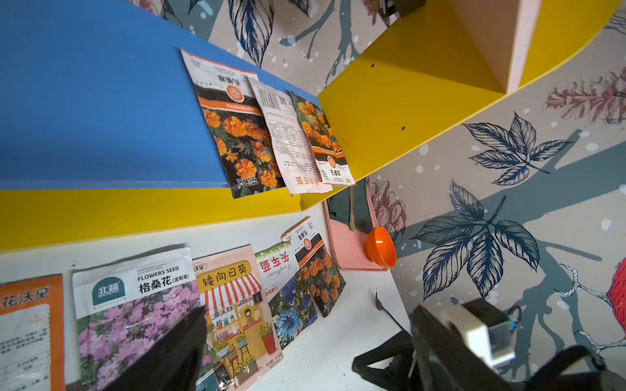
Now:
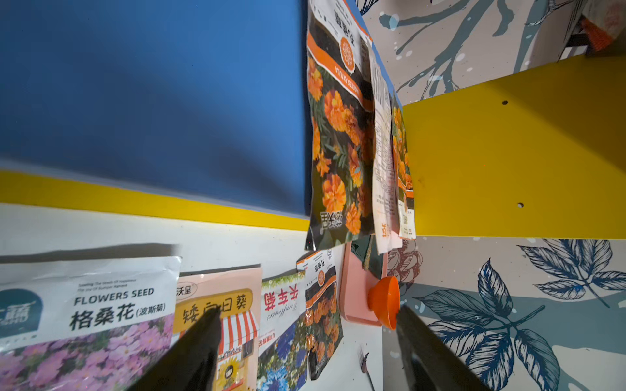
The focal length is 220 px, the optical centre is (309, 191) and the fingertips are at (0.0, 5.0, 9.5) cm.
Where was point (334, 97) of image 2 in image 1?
[232, 120]
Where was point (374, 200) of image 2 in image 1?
[280, 165]
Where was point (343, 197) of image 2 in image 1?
[253, 169]
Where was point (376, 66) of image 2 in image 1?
[262, 87]
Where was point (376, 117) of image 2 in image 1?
[271, 117]
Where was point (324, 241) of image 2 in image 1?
[242, 191]
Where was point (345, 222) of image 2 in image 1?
[260, 181]
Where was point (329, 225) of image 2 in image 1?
[246, 184]
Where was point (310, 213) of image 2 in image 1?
[228, 180]
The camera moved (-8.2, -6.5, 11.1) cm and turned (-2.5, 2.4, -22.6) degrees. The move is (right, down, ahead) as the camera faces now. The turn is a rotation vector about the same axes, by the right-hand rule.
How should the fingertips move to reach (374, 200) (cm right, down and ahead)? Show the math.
Same point in image 1: (280, 165)
Lens distortion: small
Corrected for the turn = (280, 165) rotated by (2.5, -2.4, 22.6) degrees = (285, 144)
Shift in x = 285 - 374 = -89 px
Pixels from centre = 285 - 309 = -24 px
Depth = (focal length · move right - pixels from centre · move ahead) / shift = (220 · (-8.2) - (-24) · 11.1) / (-89) = (-1804 - (-266.4)) / (-89) = -1537.6 / (-89) = 17.3 cm
Right of the camera = (x - centre x) · depth / focal length = (374 - 309) · 17.3 / 220 = 5.1 cm
Down from the camera = (y - centre y) · depth / focal length = (200 - 191) · 17.3 / 220 = 0.7 cm
Offset = (right, down, depth) - fingertips = (5.1, 0.7, 17.3) - (0.0, 5.0, 9.5) = (5.1, -4.3, 7.8) cm
Between the fingers? no
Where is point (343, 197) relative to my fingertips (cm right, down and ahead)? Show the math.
Same point in image 1: (253, 169)
Lens distortion: small
Corrected for the turn = (253, 169) rotated by (2.5, -2.4, 22.6) degrees = (258, 137)
Shift in x = 258 - 343 = -85 px
Pixels from centre = 258 - 309 = -51 px
Depth = (focal length · move right - pixels from centre · move ahead) / shift = (220 · (-8.2) - (-51) · 11.1) / (-85) = (-1804 - (-566.1)) / (-85) = -1237.9 / (-85) = 14.6 cm
Right of the camera = (x - centre x) · depth / focal length = (343 - 309) · 14.6 / 220 = 2.3 cm
Down from the camera = (y - centre y) · depth / focal length = (197 - 191) · 14.6 / 220 = 0.4 cm
Offset = (right, down, depth) - fingertips = (2.3, 0.4, 14.6) - (0.0, 5.0, 9.5) = (2.3, -4.6, 5.1) cm
Between the fingers? no
